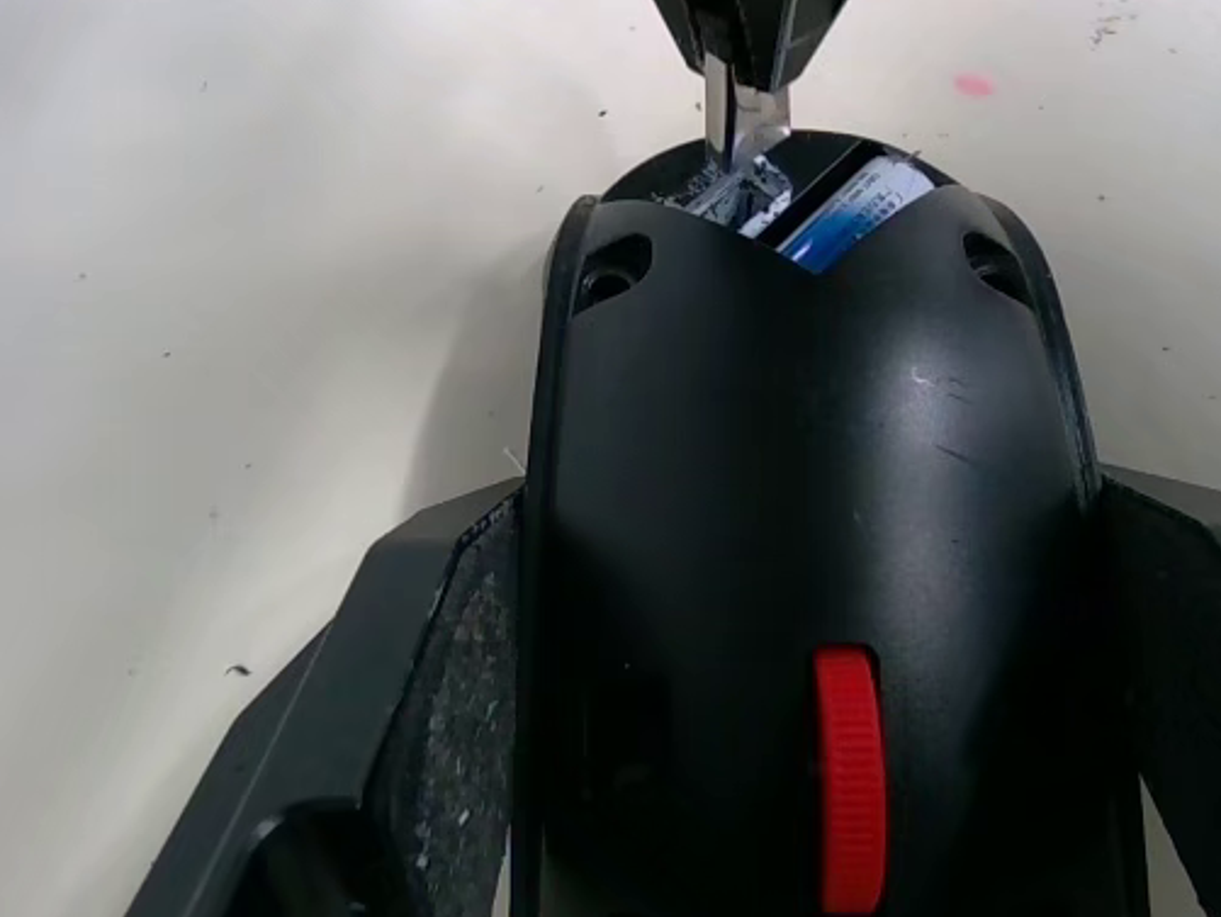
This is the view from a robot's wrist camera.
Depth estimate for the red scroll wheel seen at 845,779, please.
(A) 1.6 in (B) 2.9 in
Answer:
(B) 2.9 in
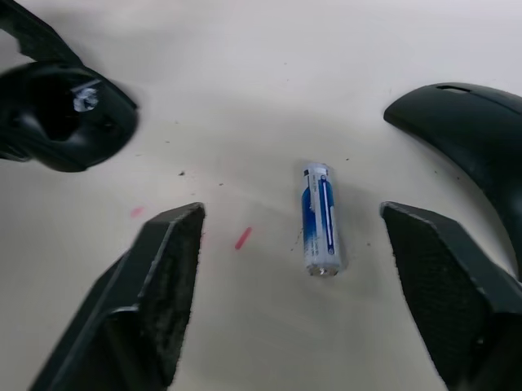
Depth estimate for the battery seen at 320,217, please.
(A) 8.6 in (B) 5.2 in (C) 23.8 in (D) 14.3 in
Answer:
(B) 5.2 in
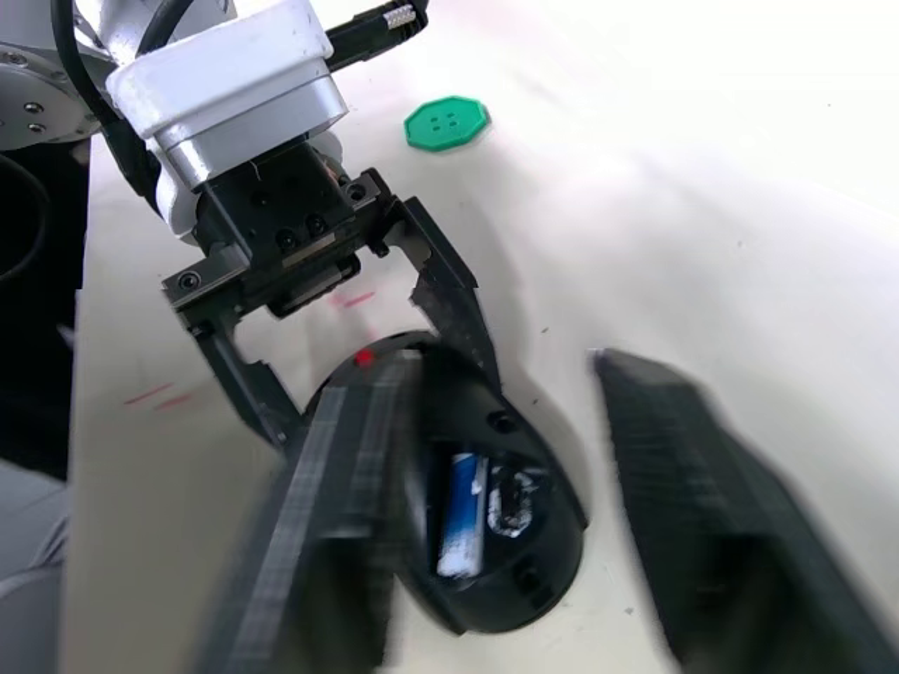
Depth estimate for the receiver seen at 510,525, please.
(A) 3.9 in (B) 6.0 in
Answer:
(B) 6.0 in
